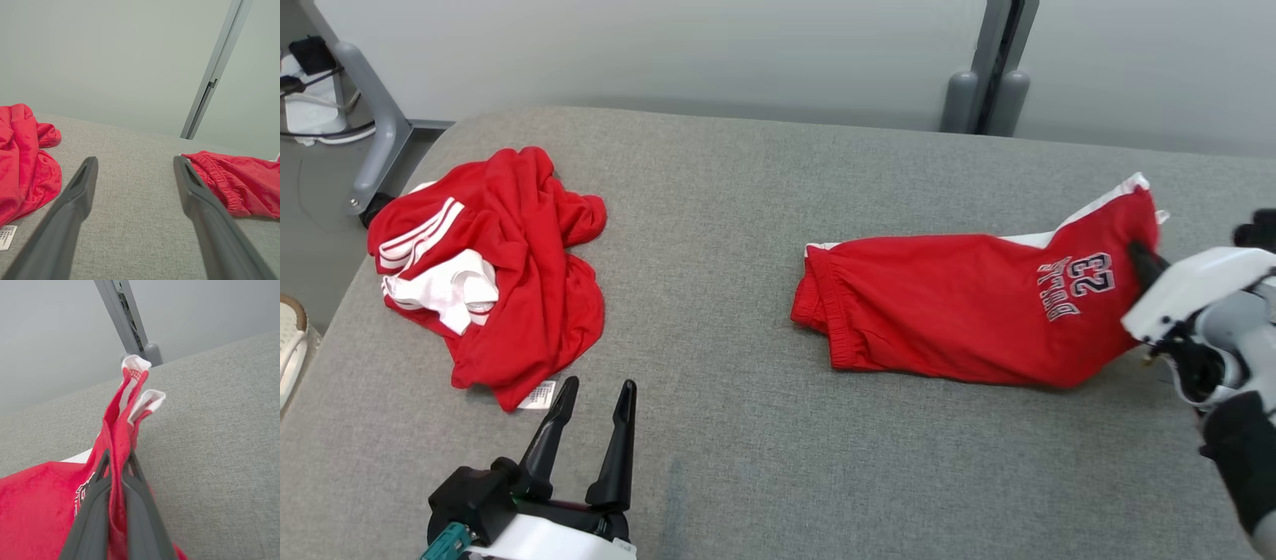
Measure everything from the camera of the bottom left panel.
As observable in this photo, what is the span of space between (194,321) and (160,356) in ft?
0.380

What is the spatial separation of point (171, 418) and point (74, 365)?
0.446 meters

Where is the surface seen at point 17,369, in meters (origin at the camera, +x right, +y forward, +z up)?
(-0.378, 0.555, 0.158)

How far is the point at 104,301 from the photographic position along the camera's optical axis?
1.472 ft

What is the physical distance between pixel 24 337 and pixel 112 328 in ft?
0.775

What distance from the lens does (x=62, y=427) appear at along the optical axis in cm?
27.1

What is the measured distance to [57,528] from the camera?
0.512 feet

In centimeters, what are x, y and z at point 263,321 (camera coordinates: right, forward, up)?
(29.6, 50.8, 23.7)

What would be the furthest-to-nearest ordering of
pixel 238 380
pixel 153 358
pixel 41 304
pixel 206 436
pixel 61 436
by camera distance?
pixel 153 358 > pixel 41 304 > pixel 61 436 > pixel 238 380 > pixel 206 436

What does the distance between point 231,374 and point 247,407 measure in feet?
0.175

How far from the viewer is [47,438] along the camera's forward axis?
10.42 inches

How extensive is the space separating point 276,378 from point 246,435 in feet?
0.253

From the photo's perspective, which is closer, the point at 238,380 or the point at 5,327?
the point at 238,380

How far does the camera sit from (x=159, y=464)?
0.186m

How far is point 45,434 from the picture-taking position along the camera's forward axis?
0.895 feet

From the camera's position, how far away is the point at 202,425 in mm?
200

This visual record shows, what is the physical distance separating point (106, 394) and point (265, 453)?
0.209 meters

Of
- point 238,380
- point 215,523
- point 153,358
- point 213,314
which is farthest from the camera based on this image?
point 153,358

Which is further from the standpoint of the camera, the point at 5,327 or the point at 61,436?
the point at 5,327

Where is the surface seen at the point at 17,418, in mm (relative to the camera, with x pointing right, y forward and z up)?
(-238, 346, 4)

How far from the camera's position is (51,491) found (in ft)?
0.585

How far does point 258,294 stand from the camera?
463 millimetres
